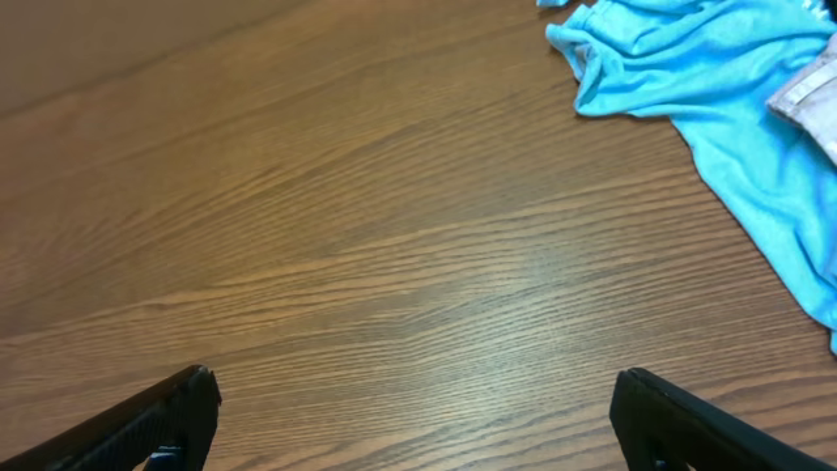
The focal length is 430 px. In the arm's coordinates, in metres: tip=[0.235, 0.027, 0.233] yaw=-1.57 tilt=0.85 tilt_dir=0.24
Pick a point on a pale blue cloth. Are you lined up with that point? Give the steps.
Pale blue cloth: pixel (684, 59)
Going straight down, the gripper lands at: (500, 402)
Error right in the picture ≈ 0.175 m
Error up in the picture ≈ 0.273 m
Picture right, in the arm's axes = (cos(yaw), sin(yaw)) = (cos(-1.57), sin(-1.57)) = (0.001, -1.000)
Picture up, in the arm's axes = (-sin(yaw), cos(yaw)) = (1.000, 0.001)
Move = error right × picture right + error up × picture up = 0.175 × (0.001, -1.000) + 0.273 × (1.000, 0.001) = (0.273, -0.175) m
Target = tip + move = (0.235, 0.027) + (0.273, -0.175) = (0.508, -0.148) m
Distance to move = √(0.273² + (-0.175)²) = 0.324 m
Lined up (within 0.02 m)? 0.324 ≥ 0.02, so no
